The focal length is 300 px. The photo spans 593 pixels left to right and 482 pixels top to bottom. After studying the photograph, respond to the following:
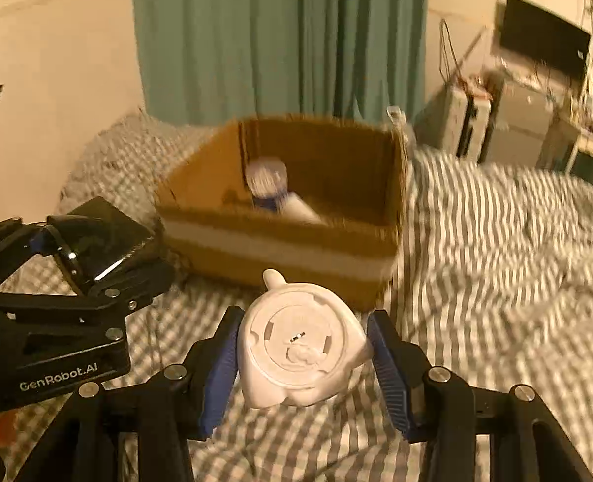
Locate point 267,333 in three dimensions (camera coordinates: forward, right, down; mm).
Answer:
(108, -11, 34)

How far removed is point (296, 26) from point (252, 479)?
2.49m

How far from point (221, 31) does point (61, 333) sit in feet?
4.96

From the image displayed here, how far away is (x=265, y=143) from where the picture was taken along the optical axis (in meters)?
0.50

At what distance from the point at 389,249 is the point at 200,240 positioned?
0.691 ft

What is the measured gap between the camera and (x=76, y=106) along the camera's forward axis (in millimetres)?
598

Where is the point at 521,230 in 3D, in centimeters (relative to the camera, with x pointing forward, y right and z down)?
(46.9, 43.3, -1.9)

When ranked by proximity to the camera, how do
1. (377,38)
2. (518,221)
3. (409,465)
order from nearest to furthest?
1. (409,465)
2. (518,221)
3. (377,38)

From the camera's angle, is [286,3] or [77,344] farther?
[286,3]

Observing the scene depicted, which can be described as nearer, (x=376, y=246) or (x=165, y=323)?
(x=376, y=246)

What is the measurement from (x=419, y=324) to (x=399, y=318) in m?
0.03

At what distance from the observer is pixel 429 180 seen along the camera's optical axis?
50.8cm

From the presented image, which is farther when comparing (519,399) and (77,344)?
(77,344)

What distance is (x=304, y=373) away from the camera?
101 mm

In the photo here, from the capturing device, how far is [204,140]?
28.86 inches

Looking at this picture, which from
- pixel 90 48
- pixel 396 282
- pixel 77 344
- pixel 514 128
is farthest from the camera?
pixel 514 128

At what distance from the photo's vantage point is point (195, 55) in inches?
42.77

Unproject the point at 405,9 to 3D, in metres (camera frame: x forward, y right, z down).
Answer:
(1.562, 0.744, -1.615)

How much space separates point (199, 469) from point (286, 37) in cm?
226.4

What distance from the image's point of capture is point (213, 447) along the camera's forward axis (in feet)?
0.77

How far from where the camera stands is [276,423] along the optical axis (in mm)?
267

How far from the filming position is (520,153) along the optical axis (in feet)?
5.08

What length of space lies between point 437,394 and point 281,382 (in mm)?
55
